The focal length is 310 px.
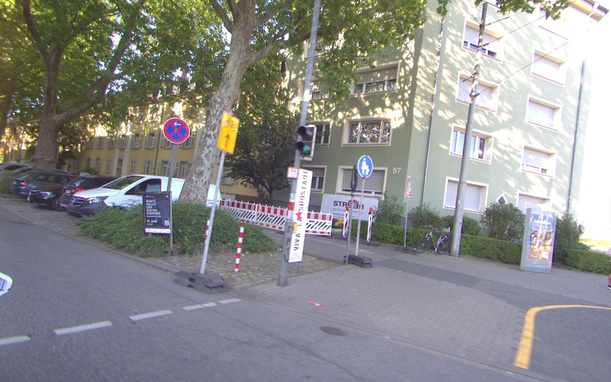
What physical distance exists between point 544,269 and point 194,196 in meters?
13.2

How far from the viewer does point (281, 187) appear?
21.7 m

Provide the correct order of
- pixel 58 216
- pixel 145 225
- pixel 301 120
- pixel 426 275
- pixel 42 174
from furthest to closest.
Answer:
pixel 42 174 > pixel 58 216 > pixel 426 275 > pixel 145 225 > pixel 301 120

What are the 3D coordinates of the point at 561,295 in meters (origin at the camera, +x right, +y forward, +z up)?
(6.60, 8.15, -2.40)

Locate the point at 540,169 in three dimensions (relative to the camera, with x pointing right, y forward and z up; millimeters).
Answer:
(15146, 20374, 1895)

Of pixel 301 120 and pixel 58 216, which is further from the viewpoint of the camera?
pixel 58 216

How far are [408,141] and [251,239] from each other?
1100 cm

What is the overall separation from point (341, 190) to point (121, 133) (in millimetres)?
32223

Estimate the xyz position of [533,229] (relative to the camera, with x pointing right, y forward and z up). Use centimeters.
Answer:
(867, 1201, -109)

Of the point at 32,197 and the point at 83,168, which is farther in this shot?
the point at 83,168

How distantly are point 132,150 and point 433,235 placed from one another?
35404 millimetres

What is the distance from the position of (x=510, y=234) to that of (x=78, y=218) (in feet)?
58.3

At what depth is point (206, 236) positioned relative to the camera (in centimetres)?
669

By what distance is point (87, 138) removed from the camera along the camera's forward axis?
1764 inches

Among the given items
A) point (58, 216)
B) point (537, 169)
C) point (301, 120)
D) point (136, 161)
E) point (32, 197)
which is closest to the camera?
point (301, 120)

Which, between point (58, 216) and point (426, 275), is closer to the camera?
point (426, 275)

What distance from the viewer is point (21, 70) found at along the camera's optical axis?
21279 millimetres

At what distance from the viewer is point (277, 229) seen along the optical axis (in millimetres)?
14019

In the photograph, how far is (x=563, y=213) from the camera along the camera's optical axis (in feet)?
67.8

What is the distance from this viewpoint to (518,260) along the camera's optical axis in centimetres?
1444

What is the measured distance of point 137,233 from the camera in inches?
279

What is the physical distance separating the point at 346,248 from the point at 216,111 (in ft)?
21.3

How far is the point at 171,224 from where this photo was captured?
6.98m
